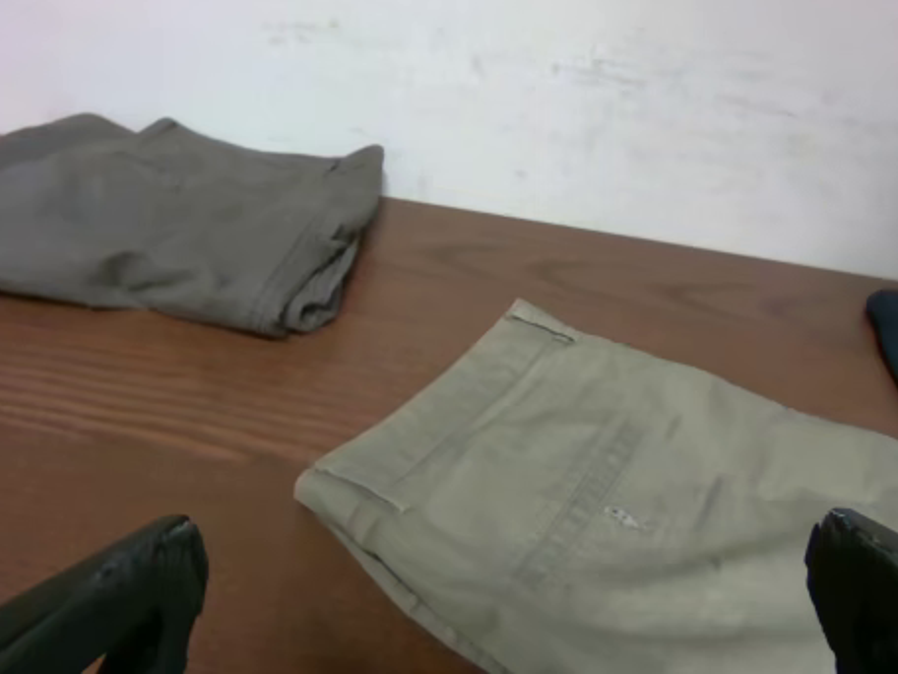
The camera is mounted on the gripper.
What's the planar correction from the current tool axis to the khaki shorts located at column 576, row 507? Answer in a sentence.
The gripper should go 3.4 cm to the right and 15.2 cm down.
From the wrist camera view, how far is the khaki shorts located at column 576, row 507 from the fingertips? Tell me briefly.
23.4 cm in a straight line.
